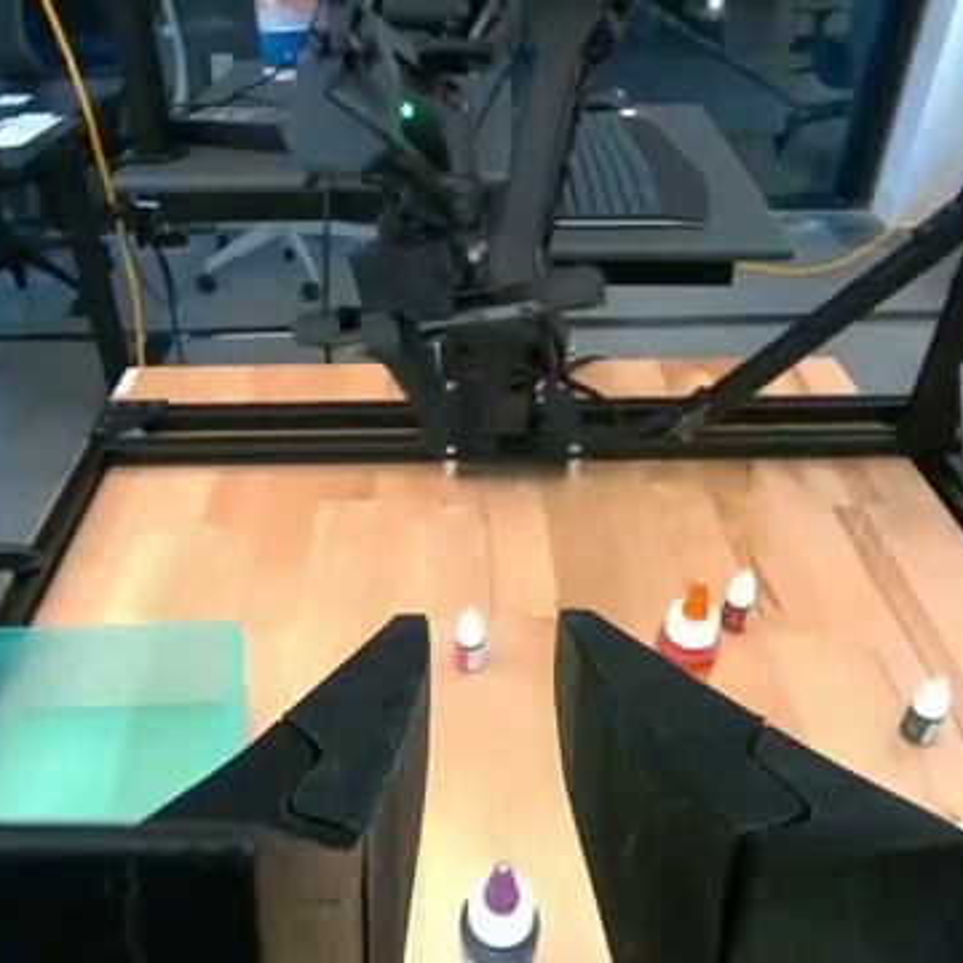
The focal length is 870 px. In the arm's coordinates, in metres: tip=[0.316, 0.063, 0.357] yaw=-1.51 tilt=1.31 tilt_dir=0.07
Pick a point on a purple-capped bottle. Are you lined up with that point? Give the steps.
Purple-capped bottle: at (501, 913)
Where the gripper would land if lowered straight down: below the picture
Error right in the picture ~ 0.017 m
Error up in the picture ~ 0.112 m
Picture right, in the arm's axes = (cos(yaw), sin(yaw)) = (cos(-1.51), sin(-1.51)) = (0.061, -0.998)
Picture up, in the arm's axes = (-sin(yaw), cos(yaw)) = (0.998, 0.061)
Move = error right * picture right + error up * picture up = 0.017 * (0.061, -0.998) + 0.112 * (0.998, 0.061) = (0.113, -0.010) m
New position = tip + move = (0.316, 0.063) + (0.113, -0.010) = (0.429, 0.053) m
Length of the move = sqrt(0.113**2 + (-0.010)**2) = 0.113 m
Lined up (within 0.02 m)? 0.113 >= 0.02, so no
